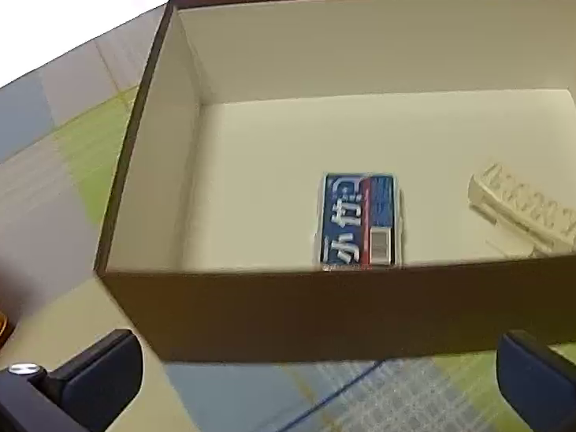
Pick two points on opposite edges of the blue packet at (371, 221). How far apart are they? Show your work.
Physical size: about 5.2 cm
Opposite edges: (321, 221), (399, 221)
Apparent size = 399 - 321 = 78 px
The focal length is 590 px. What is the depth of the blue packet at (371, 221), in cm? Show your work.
Distance = focal length * physical size / apparent size = 590 * 5.2 / 78 = 39.3 cm
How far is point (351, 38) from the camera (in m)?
0.457
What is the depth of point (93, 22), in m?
1.463
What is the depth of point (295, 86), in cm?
49.8
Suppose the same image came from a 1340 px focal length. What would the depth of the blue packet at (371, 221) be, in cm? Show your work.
Distance = focal length * physical size / apparent size = 1340 * 5.2 / 78 = 89.3 cm
